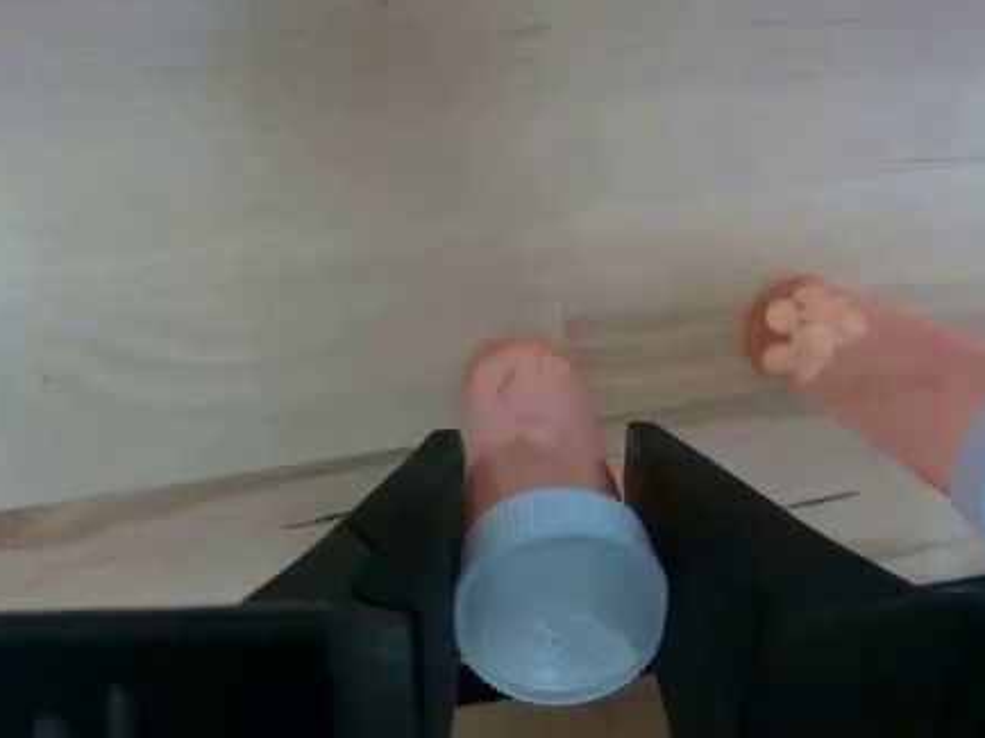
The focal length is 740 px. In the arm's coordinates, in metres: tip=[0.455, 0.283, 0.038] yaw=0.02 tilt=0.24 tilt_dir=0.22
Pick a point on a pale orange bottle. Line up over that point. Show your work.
Pale orange bottle: at (545, 532)
Where the gripper would land: (535, 465)
Error right in the picture ≈ -0.009 m
Error up in the picture ≈ 0.007 m, after correcting for the viewing angle (in raw pixels, the point is below the landing spot)
Picture right, in the arm's axes = (cos(yaw), sin(yaw)) = (cos(0.02), sin(0.02)) = (1.000, 0.020)
Picture up, in the arm's axes = (-sin(yaw), cos(yaw)) = (-0.020, 1.000)
Move = error right × picture right + error up × picture up = -0.009 × (1.000, 0.020) + 0.007 × (-0.020, 1.000) = (-0.009, 0.007) m
Goal = tip + move = (0.455, 0.283) + (-0.009, 0.007) = (0.446, 0.290) m
Length of the move = √((-0.009)² + 0.007²) = 0.011 m
Lined up already (within 0.02 m)? 0.011 < 0.02, so yes
